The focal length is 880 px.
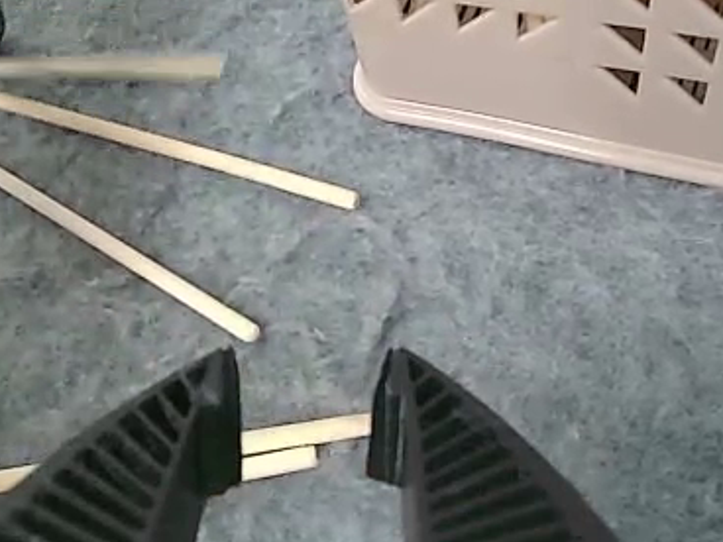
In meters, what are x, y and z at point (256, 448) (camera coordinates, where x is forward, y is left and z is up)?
(0.229, 0.027, -0.045)

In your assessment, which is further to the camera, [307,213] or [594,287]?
[307,213]

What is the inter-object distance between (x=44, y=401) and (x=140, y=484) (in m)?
0.16

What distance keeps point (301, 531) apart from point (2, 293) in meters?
0.12

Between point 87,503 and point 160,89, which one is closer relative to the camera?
point 87,503

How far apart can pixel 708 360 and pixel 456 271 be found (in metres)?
0.07

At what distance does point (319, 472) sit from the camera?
0.745 ft

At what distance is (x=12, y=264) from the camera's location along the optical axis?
276 mm

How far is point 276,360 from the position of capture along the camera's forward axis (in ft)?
0.80

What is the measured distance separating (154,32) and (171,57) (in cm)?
1.7

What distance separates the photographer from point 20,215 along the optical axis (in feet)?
0.93

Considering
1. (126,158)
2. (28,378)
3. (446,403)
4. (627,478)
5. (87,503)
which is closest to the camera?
(87,503)

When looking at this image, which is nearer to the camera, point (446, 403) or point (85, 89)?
point (446, 403)

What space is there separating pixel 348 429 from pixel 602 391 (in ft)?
0.21

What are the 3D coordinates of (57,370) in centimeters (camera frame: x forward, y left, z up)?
(25.4, 8.8, -2.9)

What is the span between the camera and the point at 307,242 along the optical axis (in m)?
0.26

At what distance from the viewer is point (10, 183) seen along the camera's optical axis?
289mm

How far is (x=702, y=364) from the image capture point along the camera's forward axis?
0.22m

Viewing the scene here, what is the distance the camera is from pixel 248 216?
0.27m

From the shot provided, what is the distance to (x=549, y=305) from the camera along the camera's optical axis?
23.8 centimetres

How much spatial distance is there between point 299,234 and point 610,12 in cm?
10.6

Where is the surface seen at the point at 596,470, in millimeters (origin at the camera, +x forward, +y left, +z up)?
(217, -55, -47)

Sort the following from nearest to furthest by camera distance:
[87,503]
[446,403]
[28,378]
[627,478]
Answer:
[87,503] → [446,403] → [627,478] → [28,378]
